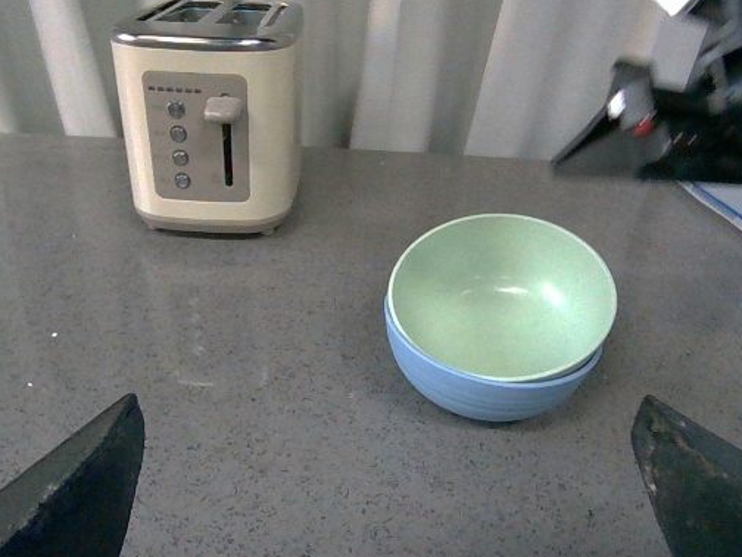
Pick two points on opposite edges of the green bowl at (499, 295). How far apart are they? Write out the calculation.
Physical size ≈ 13.3 cm
Edges: (389, 297), (616, 297)
Size in pixels = 616 − 389 = 227 px
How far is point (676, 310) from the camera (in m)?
0.482
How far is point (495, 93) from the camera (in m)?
0.733
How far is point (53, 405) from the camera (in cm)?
36.0
